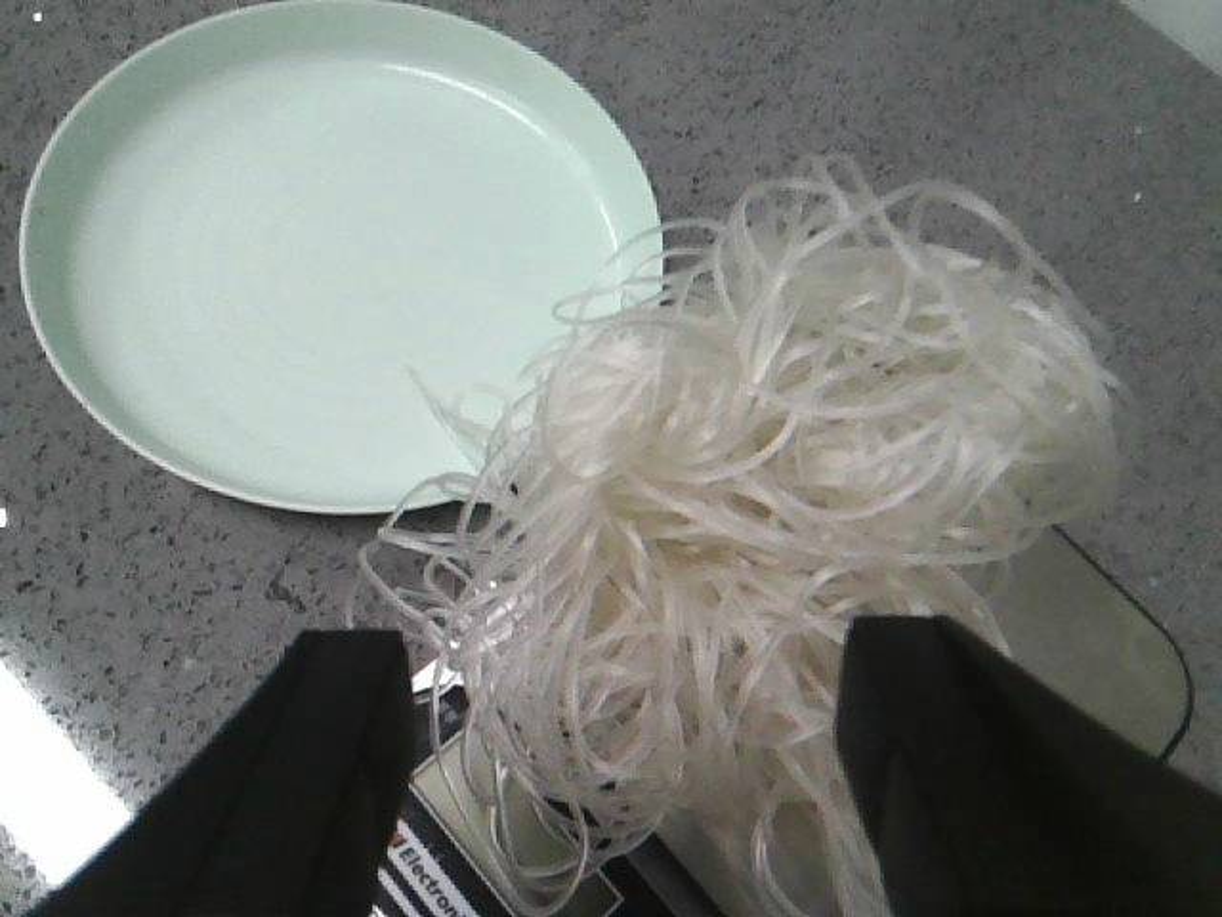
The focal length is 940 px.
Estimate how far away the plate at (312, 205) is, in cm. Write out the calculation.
True size ~ 15.5 cm
Edge pixels: (114, 71), (508, 391)
Apparent size = sqrt((508 - 114)**2 + (391 - 71)**2) = 508 px
Distance from the camera = focal length * true size / apparent size = 940 * 15.5 / 508 = 28.7 cm
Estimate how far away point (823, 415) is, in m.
0.178
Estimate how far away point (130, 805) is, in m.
0.229
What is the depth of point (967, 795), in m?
0.082
